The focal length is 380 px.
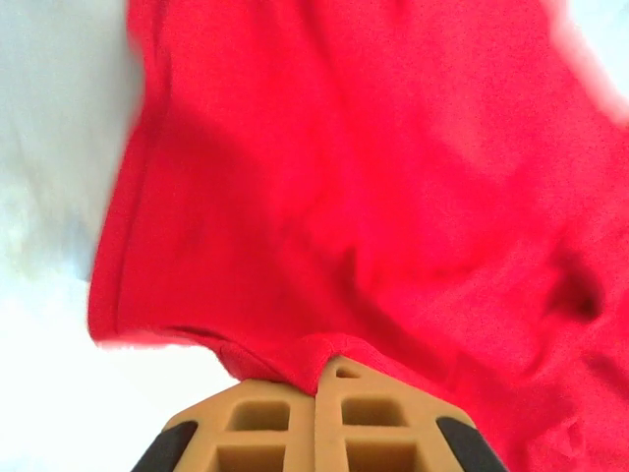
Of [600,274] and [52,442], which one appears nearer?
[52,442]

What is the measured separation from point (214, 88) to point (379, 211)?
0.322ft

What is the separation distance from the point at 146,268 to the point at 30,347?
0.165ft

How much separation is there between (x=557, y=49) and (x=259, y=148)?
21.3 cm

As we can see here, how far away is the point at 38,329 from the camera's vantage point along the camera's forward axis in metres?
0.145

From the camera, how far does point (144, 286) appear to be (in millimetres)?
157

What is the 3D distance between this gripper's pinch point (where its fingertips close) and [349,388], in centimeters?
2.2

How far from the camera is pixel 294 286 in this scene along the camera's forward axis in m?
0.184

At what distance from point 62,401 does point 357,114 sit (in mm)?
179

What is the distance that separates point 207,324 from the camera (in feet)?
0.553

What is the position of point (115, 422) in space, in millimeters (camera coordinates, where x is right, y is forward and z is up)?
(-84, 163, -81)

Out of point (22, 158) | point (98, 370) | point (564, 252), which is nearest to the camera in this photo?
point (22, 158)

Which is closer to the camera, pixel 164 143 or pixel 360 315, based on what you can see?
pixel 164 143

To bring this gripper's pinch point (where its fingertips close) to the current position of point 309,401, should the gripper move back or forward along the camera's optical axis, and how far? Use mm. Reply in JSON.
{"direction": "back", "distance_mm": 24}

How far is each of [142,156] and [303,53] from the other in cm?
8.5

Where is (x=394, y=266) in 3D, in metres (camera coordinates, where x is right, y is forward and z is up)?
(0.045, 0.204, -0.018)

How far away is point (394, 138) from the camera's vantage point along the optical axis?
19.6 centimetres

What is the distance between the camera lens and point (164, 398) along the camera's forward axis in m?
0.173

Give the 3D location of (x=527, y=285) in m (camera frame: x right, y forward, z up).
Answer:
(0.146, 0.256, -0.035)

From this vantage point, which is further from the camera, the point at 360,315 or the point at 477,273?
the point at 477,273

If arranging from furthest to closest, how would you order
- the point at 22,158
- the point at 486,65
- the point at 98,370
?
the point at 486,65 → the point at 98,370 → the point at 22,158

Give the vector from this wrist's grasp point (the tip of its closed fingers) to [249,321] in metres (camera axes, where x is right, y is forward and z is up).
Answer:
(-0.029, 0.083, -0.006)

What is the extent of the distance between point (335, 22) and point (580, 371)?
0.291 m

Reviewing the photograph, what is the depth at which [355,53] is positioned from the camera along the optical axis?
0.595 feet

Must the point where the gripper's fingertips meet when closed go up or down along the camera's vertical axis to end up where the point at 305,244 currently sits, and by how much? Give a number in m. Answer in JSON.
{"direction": "up", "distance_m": 0.029}

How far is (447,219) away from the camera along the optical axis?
0.215 meters

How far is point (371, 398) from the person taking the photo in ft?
0.234
